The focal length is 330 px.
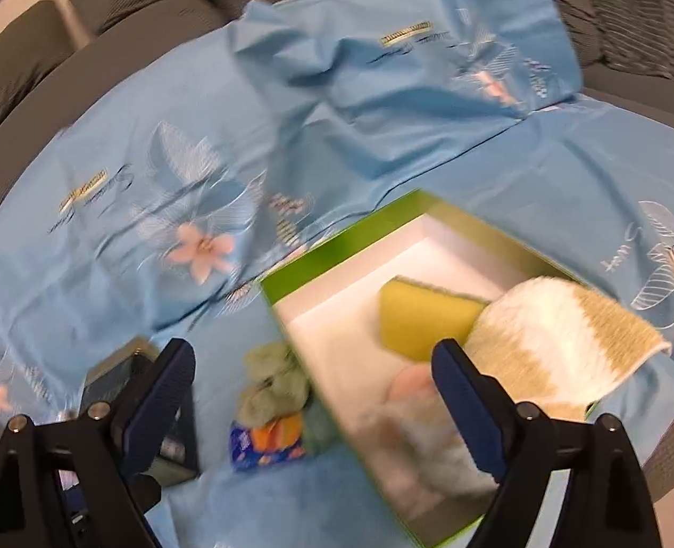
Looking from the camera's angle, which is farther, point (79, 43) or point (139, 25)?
point (79, 43)

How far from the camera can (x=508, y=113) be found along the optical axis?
18.46 inches

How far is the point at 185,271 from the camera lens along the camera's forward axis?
0.410m

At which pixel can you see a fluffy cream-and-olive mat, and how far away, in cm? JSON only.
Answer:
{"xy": [564, 337], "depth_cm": 16.1}

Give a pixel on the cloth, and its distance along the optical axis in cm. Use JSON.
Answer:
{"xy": [269, 384], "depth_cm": 26.3}

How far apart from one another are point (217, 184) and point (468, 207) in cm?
31.6

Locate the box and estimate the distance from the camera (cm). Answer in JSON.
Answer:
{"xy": [315, 257], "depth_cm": 32.2}

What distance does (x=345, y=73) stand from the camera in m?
0.403

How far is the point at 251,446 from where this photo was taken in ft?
0.790

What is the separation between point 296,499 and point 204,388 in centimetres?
17.9

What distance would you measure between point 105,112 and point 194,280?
284 mm

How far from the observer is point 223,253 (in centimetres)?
42.2

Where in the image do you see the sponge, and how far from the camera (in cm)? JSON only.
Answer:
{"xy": [421, 319], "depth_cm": 24.1}

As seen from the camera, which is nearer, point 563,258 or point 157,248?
point 563,258

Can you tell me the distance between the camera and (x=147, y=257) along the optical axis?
1.252ft

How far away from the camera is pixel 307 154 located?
1.414ft

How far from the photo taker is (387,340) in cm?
28.2

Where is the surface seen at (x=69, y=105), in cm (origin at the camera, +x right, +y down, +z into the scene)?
(-46.5, -28.9, 36.7)

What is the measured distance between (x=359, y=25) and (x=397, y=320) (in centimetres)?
39.8

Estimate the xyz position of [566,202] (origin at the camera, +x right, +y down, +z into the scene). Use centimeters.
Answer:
(27.8, -8.0, 31.6)
